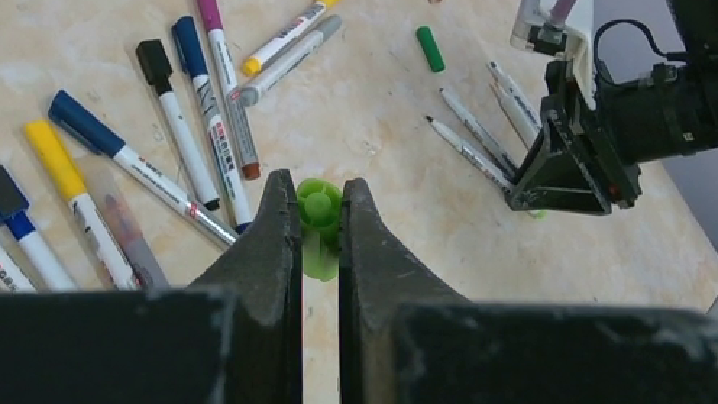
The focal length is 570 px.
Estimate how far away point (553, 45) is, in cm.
35.2
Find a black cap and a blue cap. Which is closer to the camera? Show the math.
Black cap: pixel (152, 58), depth ≈ 32.0 cm
Blue cap: pixel (65, 110), depth ≈ 27.9 cm
Comparison: 27.9 < 32.0
Closer: blue cap
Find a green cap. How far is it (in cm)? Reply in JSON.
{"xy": [317, 196], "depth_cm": 12.7}
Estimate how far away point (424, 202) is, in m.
0.410
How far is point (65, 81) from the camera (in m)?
0.297
